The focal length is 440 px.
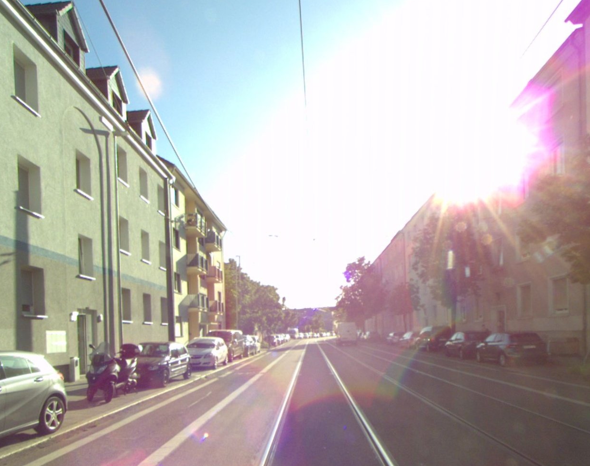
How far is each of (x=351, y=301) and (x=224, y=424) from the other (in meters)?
66.0

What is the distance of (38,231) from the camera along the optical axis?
1338 centimetres

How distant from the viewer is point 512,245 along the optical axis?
25.8m

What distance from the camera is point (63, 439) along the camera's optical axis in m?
6.89

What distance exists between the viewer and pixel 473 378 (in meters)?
13.8

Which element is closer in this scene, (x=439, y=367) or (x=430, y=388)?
(x=430, y=388)

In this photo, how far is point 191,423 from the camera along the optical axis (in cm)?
807

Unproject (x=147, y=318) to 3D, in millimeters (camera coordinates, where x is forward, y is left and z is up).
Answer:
(21692, 7512, -4316)

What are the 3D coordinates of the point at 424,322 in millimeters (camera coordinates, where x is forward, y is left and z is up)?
(44574, -13499, -9317)

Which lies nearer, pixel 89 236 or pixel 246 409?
pixel 246 409

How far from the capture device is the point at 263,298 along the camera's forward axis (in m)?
49.5

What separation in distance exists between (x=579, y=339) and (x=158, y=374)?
17595mm

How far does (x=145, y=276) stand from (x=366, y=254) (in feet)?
191

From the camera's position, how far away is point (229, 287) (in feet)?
156

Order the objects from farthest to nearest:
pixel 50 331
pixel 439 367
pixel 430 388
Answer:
1. pixel 439 367
2. pixel 50 331
3. pixel 430 388

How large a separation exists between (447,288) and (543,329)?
612 centimetres

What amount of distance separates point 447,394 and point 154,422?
711 centimetres

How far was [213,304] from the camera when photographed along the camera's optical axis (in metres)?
34.7

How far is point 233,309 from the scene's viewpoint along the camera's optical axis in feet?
156

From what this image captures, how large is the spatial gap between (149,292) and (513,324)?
66.8 feet

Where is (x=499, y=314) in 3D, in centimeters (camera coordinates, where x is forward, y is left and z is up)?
(2734, -1301, -522)

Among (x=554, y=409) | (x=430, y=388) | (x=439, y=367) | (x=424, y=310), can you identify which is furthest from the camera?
(x=424, y=310)

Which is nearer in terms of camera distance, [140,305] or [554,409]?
[554,409]
